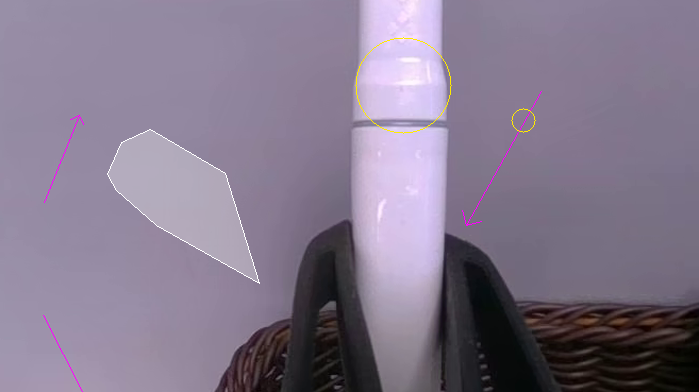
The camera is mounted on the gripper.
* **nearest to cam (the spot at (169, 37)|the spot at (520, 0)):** The spot at (520, 0)
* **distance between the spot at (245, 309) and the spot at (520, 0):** 17.2cm
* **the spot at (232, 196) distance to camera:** 24.8cm
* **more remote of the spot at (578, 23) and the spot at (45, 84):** The spot at (45, 84)
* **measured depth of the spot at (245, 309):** 29.1cm
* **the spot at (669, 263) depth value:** 22.6cm
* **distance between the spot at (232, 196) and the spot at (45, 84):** 7.2cm
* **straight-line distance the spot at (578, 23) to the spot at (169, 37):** 11.7cm
